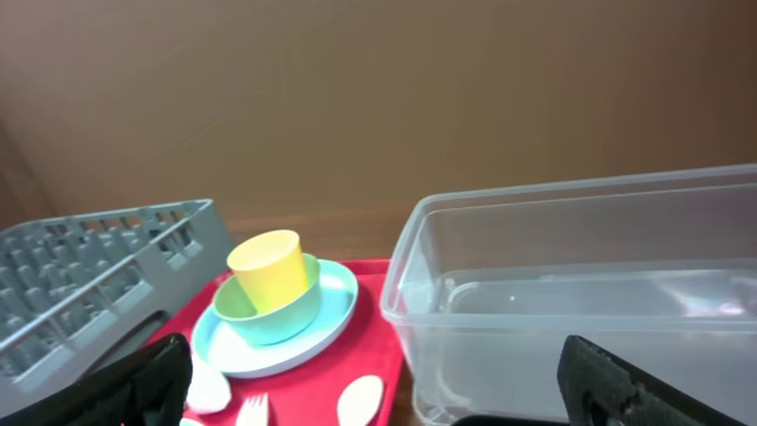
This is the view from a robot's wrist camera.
- Is the claim 'the cup is not on the right side of the photo' correct?
= yes
- Seen through the front of a slide of this image, which side holds the cup, right or left?
= left
- Which way must the camera pan, right or left, for the light blue plate at (245,361) to leave the frame without ever passing the middle?
= right
